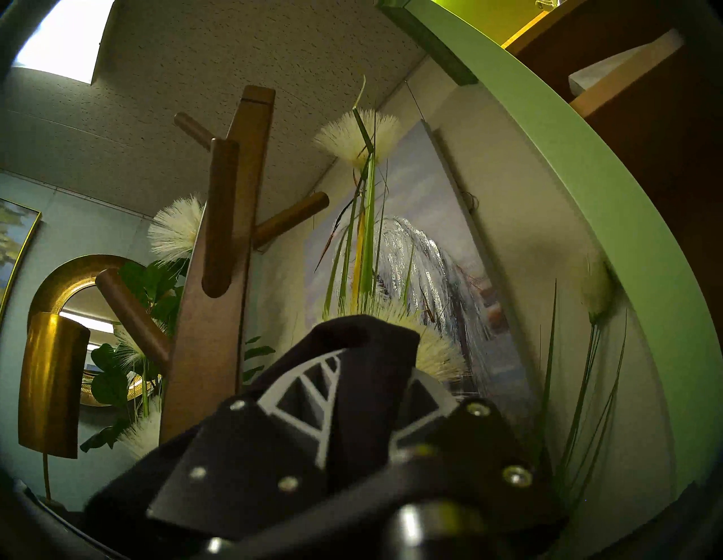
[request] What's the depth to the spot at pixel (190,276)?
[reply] Somewhere near 255 millimeters.
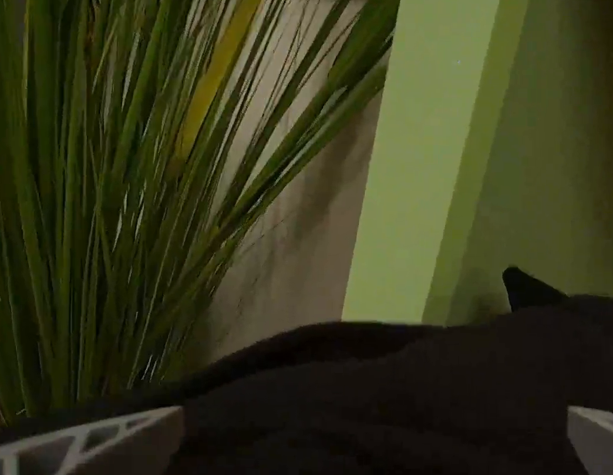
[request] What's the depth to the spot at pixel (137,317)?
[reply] Somewhere near 720 millimeters.
